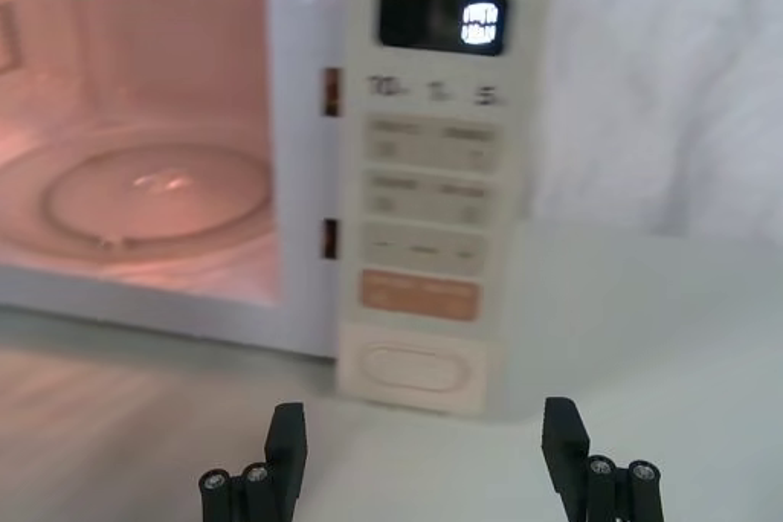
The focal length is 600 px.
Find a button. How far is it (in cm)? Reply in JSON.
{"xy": [391, 367], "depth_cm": 31.6}
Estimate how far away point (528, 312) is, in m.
0.435
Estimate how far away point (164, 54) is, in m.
0.533
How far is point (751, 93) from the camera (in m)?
0.533
